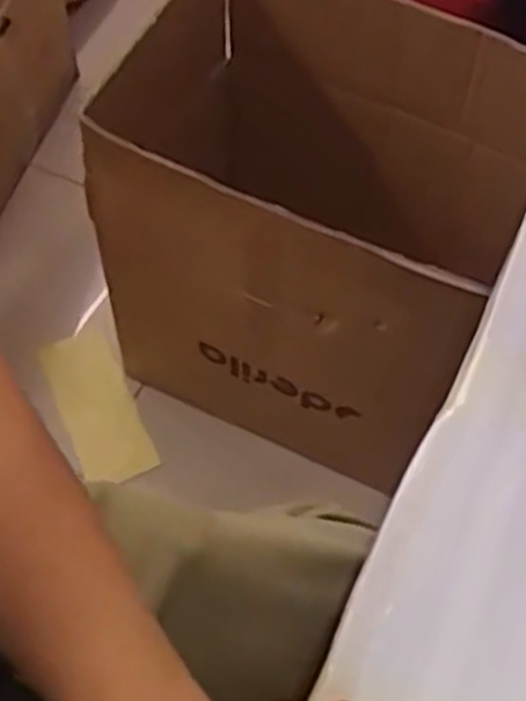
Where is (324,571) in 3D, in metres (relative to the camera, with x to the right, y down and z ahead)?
(0.045, 0.159, 0.658)

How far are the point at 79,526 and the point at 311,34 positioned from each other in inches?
37.26

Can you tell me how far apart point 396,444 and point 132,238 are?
1.355 ft

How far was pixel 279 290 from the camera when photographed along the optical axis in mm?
988

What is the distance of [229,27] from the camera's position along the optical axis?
1.220 meters

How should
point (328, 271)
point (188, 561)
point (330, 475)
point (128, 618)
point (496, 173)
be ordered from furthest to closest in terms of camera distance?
1. point (330, 475)
2. point (496, 173)
3. point (328, 271)
4. point (188, 561)
5. point (128, 618)

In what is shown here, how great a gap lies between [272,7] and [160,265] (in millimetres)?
413

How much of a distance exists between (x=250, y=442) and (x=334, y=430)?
0.635ft

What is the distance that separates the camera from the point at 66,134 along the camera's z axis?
1.649 m

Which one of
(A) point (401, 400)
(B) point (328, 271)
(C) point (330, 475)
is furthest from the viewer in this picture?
(C) point (330, 475)

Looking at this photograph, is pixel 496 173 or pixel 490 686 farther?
pixel 496 173

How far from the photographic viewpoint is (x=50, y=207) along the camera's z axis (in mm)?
1668

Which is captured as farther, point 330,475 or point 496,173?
point 330,475

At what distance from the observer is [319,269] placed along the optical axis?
35.97 inches

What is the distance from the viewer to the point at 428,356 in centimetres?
94.0

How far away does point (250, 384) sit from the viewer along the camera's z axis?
1.209m

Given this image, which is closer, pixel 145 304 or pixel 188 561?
pixel 188 561

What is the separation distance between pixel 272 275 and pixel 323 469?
43.5 cm

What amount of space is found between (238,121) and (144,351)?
1.188 ft

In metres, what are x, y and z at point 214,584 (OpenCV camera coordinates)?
(-0.031, 0.154, 0.611)

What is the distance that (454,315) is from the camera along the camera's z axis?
0.858 m

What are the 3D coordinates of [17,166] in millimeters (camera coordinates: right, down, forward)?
(-415, -314, 1553)

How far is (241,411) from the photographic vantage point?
1.308 m
